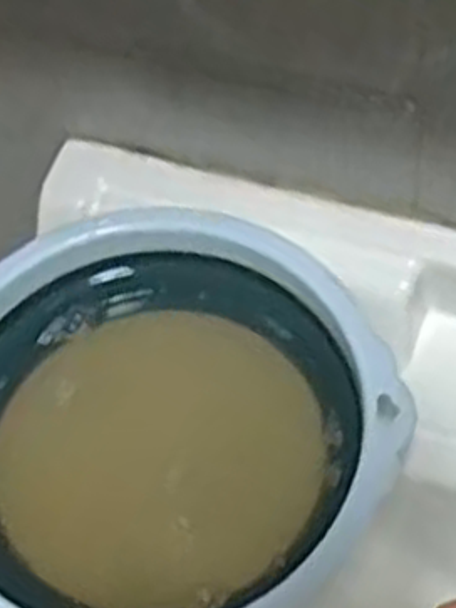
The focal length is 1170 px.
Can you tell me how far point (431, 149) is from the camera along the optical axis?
609mm

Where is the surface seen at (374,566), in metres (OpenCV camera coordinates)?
(0.087, 0.156, 0.684)

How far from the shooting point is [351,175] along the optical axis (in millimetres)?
643

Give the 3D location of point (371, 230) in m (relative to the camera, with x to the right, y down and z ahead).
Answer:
(0.080, -0.041, 0.650)

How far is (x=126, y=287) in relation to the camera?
2.078 ft

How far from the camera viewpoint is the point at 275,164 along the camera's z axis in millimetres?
664

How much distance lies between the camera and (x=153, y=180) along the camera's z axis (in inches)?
27.05

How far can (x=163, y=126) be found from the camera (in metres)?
0.693

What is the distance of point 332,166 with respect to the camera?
0.644m

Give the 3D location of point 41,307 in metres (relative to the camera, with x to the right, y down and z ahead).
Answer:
(-0.099, 0.002, 0.627)

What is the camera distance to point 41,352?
0.644 meters

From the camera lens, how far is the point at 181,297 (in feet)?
2.081
